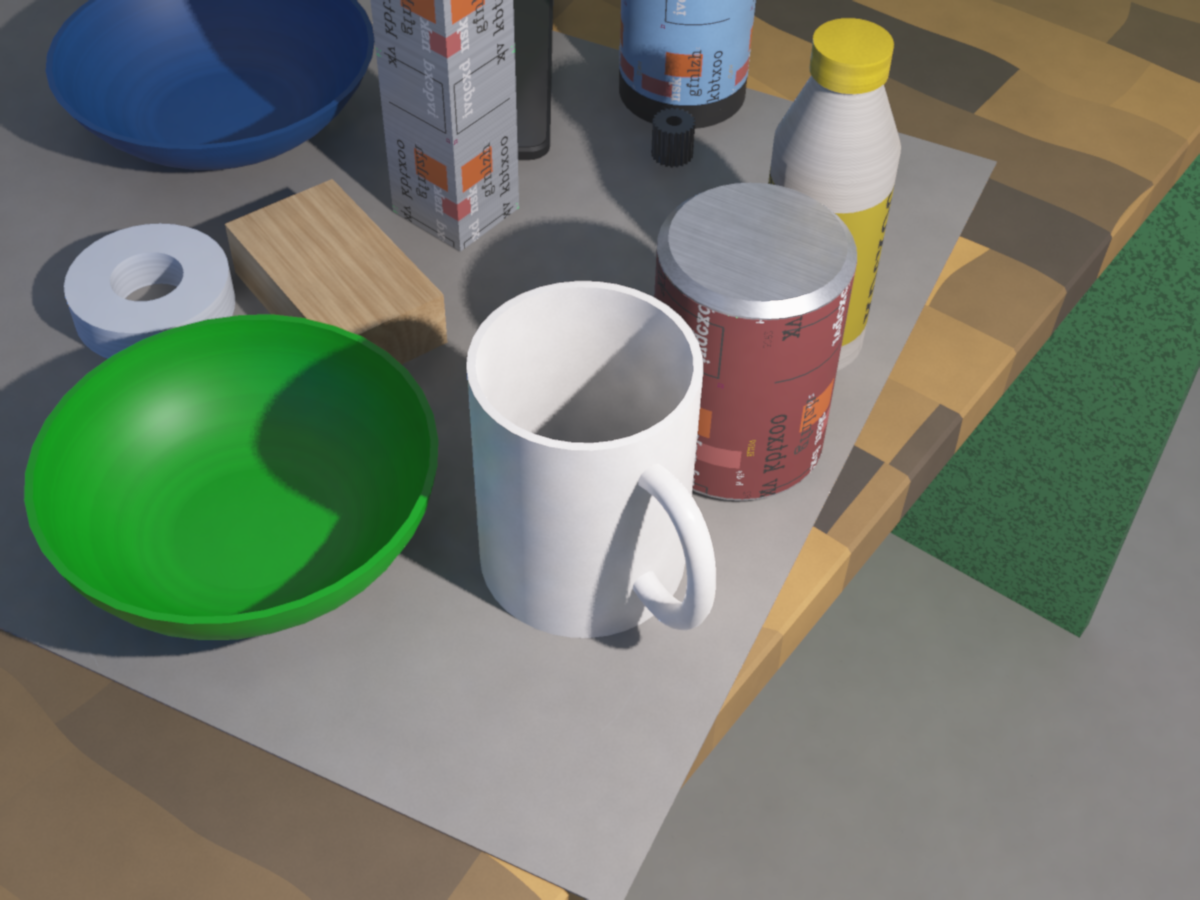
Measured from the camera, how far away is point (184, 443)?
64.5 cm

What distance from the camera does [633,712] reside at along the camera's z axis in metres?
0.576

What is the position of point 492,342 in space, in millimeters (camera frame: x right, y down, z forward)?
(-38, -38, 561)

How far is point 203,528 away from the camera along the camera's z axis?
62.4 centimetres

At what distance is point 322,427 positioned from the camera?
2.132 ft

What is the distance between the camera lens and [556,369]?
23.50 inches

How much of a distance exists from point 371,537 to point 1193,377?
2.710ft

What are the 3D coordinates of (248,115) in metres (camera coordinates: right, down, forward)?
(-0.177, -0.169, 0.798)

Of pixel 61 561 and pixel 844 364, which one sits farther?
pixel 844 364

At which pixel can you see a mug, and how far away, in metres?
(589, 502), 0.536 metres

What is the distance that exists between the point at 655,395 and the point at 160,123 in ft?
1.129

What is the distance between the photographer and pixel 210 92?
0.810 m

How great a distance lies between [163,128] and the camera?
79.0 cm

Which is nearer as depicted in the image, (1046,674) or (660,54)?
(660,54)

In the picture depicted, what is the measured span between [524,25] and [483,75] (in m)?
0.176

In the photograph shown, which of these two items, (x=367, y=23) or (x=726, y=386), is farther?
(x=367, y=23)

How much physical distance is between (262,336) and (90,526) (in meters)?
0.103

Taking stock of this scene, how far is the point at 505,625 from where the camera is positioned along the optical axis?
60.0 cm
